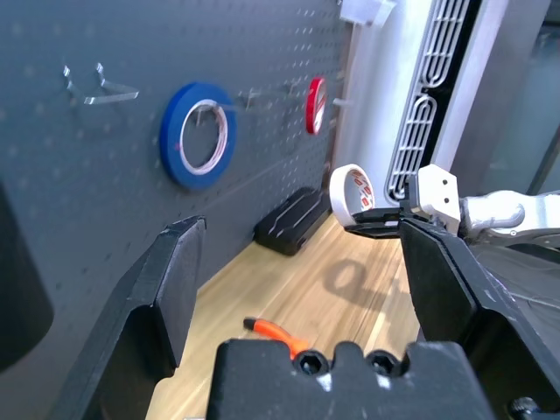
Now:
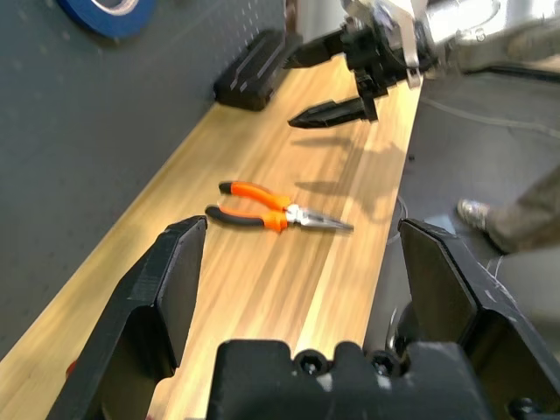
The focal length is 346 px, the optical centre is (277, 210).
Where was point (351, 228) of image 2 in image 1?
hidden
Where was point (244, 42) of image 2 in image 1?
[286, 196]
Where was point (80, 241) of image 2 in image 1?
hidden
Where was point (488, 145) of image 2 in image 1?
hidden
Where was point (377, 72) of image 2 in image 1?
moved
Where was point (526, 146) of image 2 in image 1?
[547, 325]
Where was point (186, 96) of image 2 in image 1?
[231, 234]
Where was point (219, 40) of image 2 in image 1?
[266, 193]
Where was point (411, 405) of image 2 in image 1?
on the gripper
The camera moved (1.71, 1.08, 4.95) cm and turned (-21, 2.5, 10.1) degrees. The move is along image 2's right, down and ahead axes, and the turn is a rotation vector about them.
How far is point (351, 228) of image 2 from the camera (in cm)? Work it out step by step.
Same point in image 1: hidden, so can't triangulate
Estimated depth ≈ 36.8 cm
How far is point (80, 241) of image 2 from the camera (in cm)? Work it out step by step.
Same point in image 1: hidden, so can't triangulate
Estimated depth ≈ 34.9 cm
